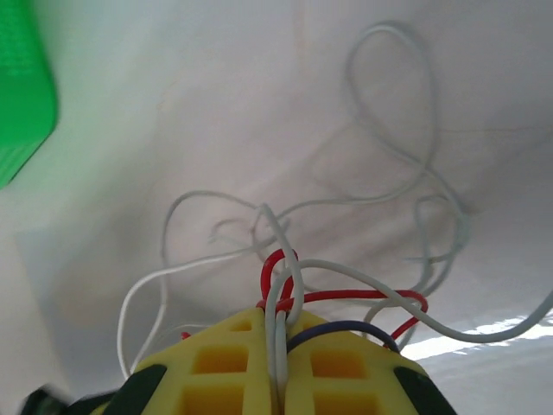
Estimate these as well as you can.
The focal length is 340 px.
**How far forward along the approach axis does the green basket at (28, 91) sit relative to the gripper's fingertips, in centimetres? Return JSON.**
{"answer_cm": 20.3}

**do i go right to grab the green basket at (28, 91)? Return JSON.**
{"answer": false}

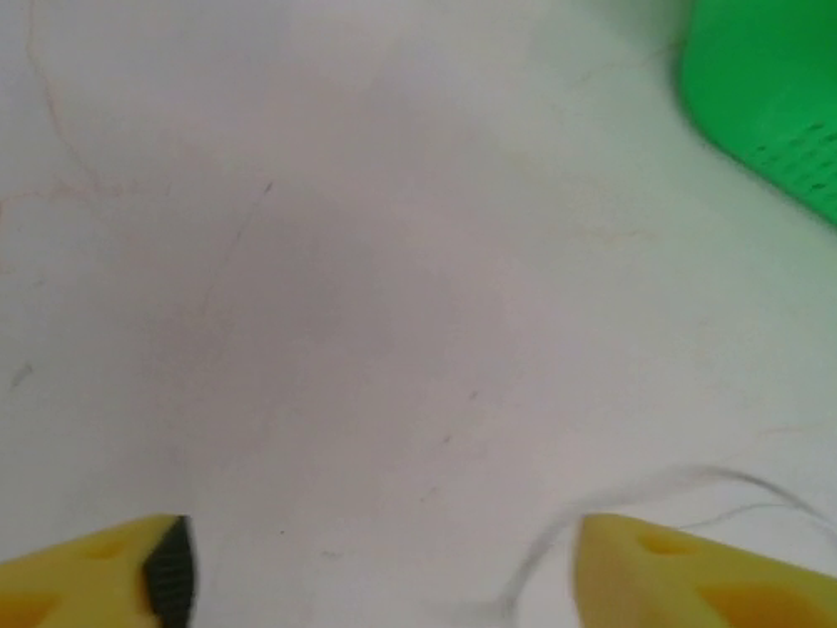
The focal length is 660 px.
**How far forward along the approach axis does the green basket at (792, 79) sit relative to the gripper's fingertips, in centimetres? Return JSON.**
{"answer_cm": 15.5}

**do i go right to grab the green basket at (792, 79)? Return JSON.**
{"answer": true}

